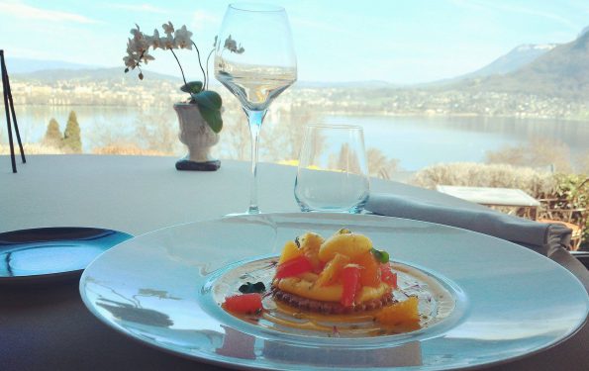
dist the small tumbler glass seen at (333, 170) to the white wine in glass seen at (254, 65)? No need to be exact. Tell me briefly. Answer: About 134 millimeters.
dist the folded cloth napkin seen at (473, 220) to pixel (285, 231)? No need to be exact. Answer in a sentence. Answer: It comes to 184 millimeters.
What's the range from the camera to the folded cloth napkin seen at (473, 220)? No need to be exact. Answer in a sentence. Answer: It's 836 millimeters away.
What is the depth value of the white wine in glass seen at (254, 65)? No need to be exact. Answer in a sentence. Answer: That's 867 millimeters.
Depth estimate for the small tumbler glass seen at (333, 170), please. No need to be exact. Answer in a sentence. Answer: The depth is 833 millimeters.
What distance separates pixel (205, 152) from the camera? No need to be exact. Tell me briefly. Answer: About 1229 millimeters from the camera.
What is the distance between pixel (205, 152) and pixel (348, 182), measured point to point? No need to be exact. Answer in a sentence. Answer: It's about 439 millimeters.
